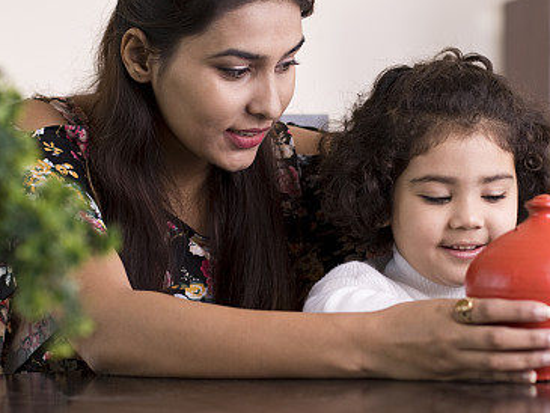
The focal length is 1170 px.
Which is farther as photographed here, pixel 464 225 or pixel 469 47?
pixel 469 47

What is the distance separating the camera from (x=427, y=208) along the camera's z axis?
151 centimetres

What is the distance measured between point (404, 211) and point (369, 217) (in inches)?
2.6

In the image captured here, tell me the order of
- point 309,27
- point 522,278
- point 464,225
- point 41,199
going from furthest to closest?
1. point 309,27
2. point 464,225
3. point 522,278
4. point 41,199

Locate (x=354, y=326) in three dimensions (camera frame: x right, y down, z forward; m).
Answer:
(0.08, 0.12, 1.14)

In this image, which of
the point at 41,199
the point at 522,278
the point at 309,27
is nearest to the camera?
the point at 41,199

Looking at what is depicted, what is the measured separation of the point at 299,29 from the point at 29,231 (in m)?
1.00

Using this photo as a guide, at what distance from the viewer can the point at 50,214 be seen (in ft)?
2.09

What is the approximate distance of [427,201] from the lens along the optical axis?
5.00ft

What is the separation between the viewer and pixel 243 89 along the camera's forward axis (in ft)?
5.05

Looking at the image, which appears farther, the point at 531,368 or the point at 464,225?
the point at 464,225

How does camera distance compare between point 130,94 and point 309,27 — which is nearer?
point 130,94

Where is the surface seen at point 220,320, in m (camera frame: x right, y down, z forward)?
(-0.05, 0.11, 1.18)

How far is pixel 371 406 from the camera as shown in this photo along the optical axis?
3.19 ft

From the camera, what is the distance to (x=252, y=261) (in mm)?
1697

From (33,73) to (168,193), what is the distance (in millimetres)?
1402

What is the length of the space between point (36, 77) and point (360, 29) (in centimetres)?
89

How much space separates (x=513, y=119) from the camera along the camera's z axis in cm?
159

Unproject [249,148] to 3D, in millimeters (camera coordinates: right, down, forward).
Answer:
(-35, -80, 1599)

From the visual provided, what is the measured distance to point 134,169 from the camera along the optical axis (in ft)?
5.37

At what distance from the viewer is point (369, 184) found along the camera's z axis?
1.57 metres

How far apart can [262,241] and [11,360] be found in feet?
1.29

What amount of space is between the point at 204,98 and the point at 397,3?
71.1 inches
